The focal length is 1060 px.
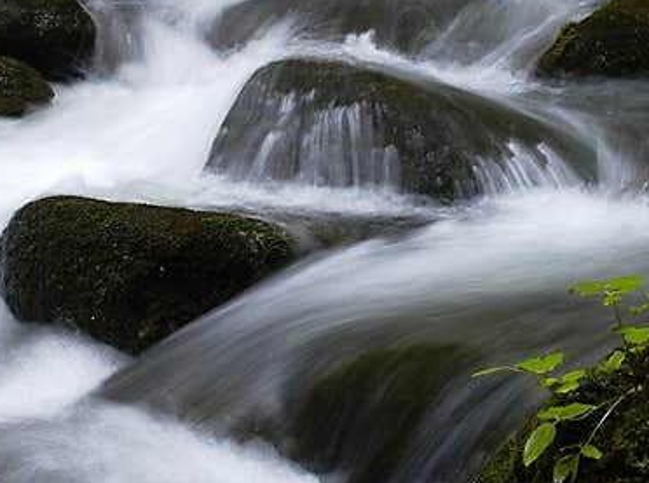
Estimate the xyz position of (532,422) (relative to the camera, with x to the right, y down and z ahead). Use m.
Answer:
(0.63, 0.54, 3.17)

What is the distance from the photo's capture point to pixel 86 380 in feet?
17.1

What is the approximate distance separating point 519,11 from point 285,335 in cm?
646

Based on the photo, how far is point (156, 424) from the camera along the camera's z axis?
4656 millimetres

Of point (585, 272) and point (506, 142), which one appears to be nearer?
point (585, 272)

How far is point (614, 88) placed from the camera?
8.26 metres

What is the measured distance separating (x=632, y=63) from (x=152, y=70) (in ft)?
15.1

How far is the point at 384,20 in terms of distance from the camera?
10.6 metres

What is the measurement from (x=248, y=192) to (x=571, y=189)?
7.04 ft

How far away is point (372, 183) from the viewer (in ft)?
22.3

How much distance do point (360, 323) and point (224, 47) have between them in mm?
6459

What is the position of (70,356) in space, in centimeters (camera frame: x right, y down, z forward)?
(-124, 56, 537)

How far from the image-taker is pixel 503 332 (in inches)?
180

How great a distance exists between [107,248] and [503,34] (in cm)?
584

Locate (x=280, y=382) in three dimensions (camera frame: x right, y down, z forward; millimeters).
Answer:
(-185, 603, 4603)

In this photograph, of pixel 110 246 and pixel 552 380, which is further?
pixel 110 246

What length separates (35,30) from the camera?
970 cm

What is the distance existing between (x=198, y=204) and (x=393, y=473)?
345cm

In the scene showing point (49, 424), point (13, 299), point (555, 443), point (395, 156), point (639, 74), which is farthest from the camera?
point (639, 74)

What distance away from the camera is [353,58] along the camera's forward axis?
9.58 meters

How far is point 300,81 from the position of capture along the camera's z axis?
24.8 ft

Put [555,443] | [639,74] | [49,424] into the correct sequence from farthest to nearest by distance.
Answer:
[639,74], [49,424], [555,443]

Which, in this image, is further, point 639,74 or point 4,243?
point 639,74
